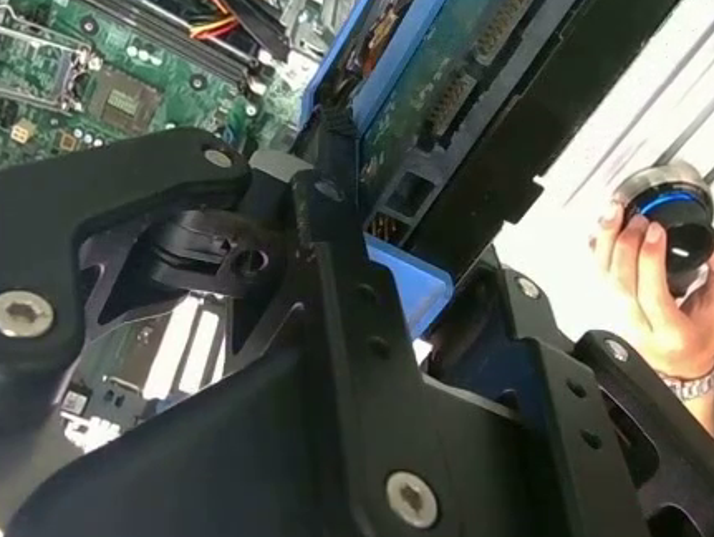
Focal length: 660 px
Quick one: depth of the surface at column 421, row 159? 11.5 centimetres
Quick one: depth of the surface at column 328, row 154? 12.9 centimetres
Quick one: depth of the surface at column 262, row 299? 10.9 centimetres
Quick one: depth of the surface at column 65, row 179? 8.5 centimetres
